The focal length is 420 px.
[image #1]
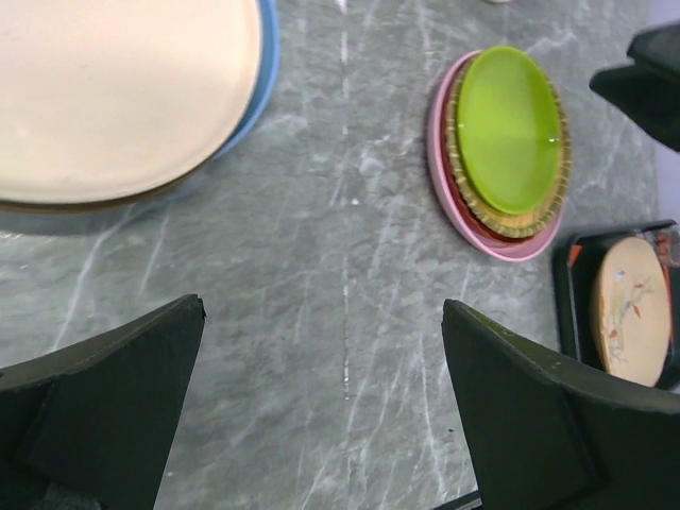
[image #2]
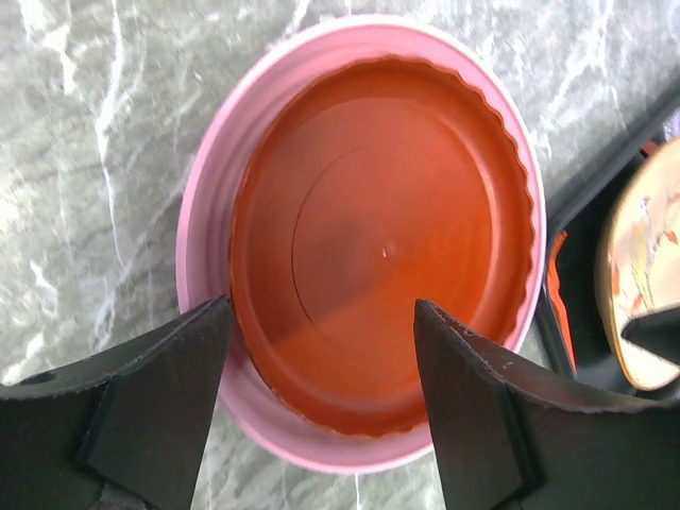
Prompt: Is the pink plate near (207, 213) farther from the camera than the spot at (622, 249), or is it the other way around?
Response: The spot at (622, 249)

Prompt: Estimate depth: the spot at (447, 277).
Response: 0.229 m

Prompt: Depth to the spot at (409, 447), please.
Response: 0.198 m

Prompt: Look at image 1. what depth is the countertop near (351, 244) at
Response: 0.319 m

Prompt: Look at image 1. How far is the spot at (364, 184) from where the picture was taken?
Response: 0.329 m

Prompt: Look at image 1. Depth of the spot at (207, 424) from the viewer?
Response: 0.253 m

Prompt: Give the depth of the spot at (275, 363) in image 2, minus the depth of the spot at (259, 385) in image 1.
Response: -0.094 m

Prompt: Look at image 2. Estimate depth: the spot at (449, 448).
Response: 0.100 m

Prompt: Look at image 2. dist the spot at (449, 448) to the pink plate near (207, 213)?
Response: 0.107 m

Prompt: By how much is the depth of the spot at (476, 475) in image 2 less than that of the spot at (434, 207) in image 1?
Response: 0.289 m

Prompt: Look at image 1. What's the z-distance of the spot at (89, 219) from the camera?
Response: 0.225 m

